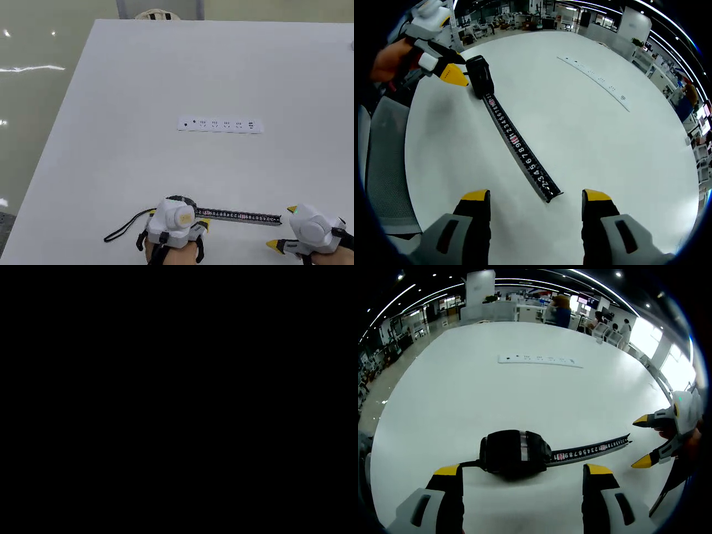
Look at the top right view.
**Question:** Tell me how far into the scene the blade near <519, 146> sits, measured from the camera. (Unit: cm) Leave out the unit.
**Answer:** 17.4

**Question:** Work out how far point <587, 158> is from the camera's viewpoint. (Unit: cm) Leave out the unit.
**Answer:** 18.1

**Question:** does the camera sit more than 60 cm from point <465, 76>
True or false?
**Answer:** False

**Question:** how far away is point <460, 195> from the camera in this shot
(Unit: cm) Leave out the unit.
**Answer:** 14.2

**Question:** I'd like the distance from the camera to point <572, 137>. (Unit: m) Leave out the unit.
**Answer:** 0.197

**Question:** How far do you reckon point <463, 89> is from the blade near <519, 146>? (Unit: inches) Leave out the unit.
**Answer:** 9.5

